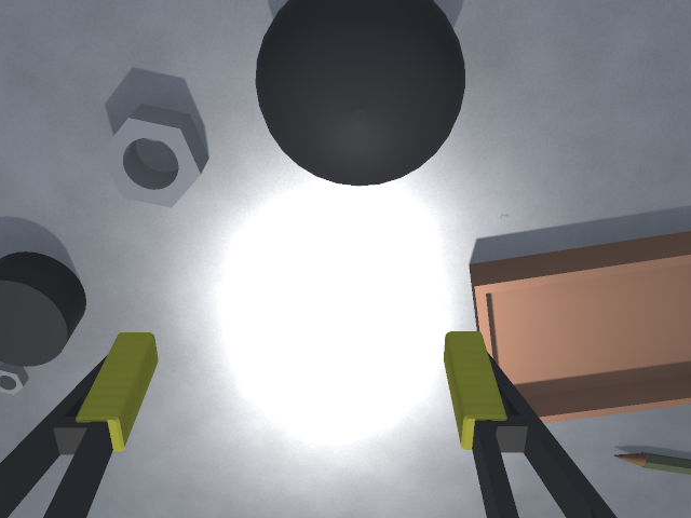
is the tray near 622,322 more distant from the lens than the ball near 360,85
Yes

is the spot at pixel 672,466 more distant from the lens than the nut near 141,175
Yes

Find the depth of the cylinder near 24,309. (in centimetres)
28.9

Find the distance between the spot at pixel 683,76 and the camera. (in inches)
10.2

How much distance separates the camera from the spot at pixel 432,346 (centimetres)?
32.2

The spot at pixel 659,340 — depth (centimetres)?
31.4

